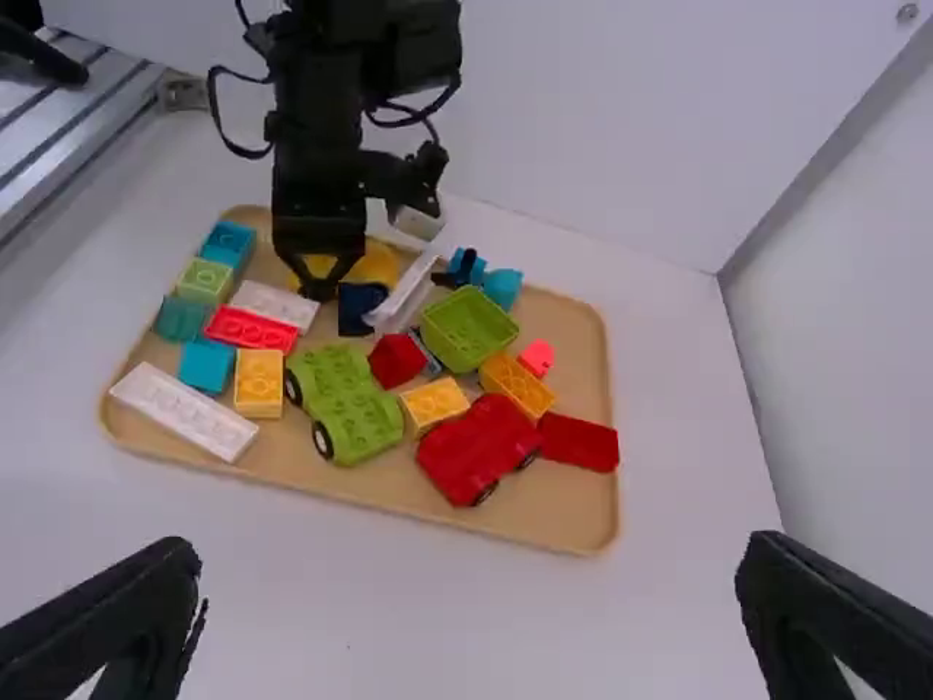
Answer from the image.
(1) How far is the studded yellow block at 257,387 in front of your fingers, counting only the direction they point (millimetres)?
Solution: approximately 285 mm
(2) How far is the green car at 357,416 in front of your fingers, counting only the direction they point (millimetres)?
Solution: approximately 281 mm
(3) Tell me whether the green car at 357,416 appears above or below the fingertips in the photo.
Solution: above
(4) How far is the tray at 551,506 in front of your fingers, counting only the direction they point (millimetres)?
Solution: approximately 274 mm
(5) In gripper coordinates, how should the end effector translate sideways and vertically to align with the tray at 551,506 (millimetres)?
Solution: 62 mm right, 221 mm down
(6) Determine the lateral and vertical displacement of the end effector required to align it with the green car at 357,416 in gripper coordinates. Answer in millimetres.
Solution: 81 mm left, 146 mm down
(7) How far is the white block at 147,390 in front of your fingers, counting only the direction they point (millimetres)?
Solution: approximately 269 mm
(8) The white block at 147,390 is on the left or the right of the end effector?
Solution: left
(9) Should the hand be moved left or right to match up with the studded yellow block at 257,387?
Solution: left
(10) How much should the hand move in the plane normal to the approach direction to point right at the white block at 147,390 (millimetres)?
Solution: 222 mm left, 118 mm down
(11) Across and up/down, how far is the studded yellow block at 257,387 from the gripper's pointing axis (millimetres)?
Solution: 152 mm left, 124 mm down
